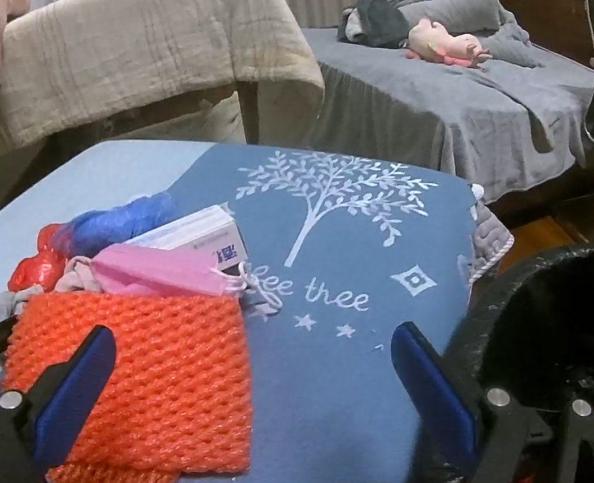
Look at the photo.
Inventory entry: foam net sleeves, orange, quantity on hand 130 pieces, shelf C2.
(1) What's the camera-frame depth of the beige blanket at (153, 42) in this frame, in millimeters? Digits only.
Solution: 531
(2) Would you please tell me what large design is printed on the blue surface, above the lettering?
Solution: It is a white tree with many small leaves on its branches.
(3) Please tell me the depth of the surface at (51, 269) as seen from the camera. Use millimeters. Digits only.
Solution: 229
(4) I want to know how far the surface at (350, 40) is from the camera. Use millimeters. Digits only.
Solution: 1449
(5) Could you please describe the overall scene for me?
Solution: A blue printed surface in the foreground holds an orange textured item, a pink item with white loops, a small white box and some blue and red items. A black container stands to the right, and parts of a gripper show at the lower edges. Behind are a beige cloth draped over furniture and a bed with grey covers.
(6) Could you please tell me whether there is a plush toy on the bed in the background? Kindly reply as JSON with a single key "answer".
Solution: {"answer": "yes"}
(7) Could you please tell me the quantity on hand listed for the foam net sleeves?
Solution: 130 pieces
